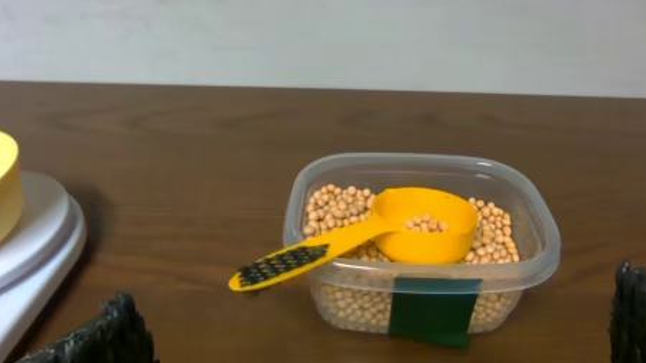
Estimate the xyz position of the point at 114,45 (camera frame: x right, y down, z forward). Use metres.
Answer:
(-0.259, -0.171, 0.599)

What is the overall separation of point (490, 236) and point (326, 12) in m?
0.370

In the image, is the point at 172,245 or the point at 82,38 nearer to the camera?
the point at 172,245

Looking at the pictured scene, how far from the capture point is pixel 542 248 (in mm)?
258

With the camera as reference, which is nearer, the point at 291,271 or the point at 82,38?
the point at 291,271

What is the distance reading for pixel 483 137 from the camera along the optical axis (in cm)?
50.7

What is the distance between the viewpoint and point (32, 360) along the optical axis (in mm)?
79

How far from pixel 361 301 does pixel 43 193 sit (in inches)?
9.71

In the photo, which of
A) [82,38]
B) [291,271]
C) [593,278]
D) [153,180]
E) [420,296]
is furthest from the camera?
[82,38]

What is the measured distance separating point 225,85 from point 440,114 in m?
0.280

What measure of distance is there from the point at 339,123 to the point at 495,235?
0.880 feet

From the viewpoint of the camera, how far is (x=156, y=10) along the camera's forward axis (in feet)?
1.878

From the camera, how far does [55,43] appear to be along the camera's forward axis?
60.3cm

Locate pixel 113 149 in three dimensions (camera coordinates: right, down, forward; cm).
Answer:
(-20.9, -3.3, 48.7)

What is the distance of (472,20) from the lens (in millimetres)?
556

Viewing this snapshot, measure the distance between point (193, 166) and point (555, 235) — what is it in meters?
0.330

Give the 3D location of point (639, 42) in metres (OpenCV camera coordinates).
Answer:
(0.406, -0.178, 0.557)

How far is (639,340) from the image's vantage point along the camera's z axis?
7.6 cm

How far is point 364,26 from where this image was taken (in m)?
0.568

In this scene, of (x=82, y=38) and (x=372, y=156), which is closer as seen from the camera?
(x=372, y=156)

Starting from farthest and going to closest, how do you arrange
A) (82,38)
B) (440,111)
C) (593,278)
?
(82,38) → (440,111) → (593,278)

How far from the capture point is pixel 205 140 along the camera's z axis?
0.502m

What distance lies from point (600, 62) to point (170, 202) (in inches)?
21.46
